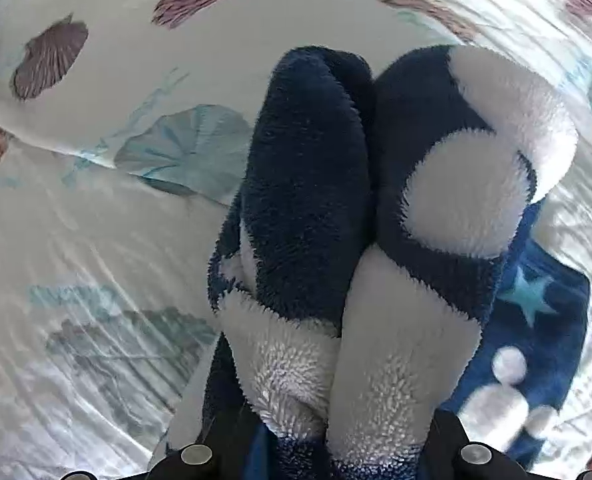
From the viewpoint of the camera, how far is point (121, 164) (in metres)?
0.312

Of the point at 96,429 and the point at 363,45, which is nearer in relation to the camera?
the point at 96,429

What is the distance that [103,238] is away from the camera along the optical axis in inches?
11.78

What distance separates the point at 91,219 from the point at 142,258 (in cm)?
6.5

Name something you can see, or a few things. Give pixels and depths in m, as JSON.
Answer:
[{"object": "star", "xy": [529, 290], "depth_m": 0.284}]

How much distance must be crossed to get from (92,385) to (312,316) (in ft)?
0.822

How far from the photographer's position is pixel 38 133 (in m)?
0.357

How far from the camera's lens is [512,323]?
0.277 meters

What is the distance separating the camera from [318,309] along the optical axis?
0.100 meters

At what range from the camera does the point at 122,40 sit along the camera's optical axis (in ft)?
1.234

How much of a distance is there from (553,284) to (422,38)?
28.3 centimetres

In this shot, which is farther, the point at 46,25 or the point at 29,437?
the point at 46,25

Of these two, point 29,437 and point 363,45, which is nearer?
point 29,437

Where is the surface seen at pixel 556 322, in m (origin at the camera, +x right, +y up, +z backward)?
(0.207, -0.064, -0.276)

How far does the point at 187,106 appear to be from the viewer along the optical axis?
327 mm

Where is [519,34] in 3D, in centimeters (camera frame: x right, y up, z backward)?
(27.0, 26.5, -41.1)

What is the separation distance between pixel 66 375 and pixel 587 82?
655mm

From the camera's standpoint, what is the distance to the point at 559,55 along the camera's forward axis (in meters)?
0.409
